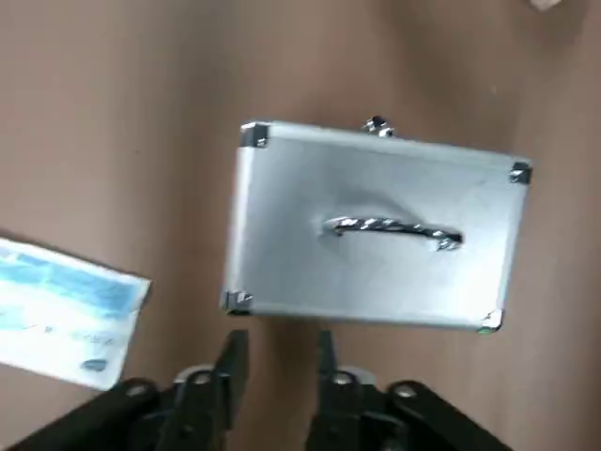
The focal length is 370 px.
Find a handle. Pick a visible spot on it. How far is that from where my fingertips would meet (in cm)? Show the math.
Where the fingertips would meet: at (282, 349), depth: about 15.6 cm
Handle: at (449, 240), depth: about 29.4 cm
Ahead = object depth - fingertip depth = 29.4 - 15.6 = 13.8 cm
Right of the fingertips: about 12.7 cm
Down from the fingertips: about -4.3 cm
Distance = sqrt(ahead^2 + right^2 + down^2) = sqrt(13.8^2 + 12.7^2 + (-4.3)^2) = 19.2 cm
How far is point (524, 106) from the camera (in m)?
0.460
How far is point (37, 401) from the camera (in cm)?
43.6
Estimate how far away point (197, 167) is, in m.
0.421
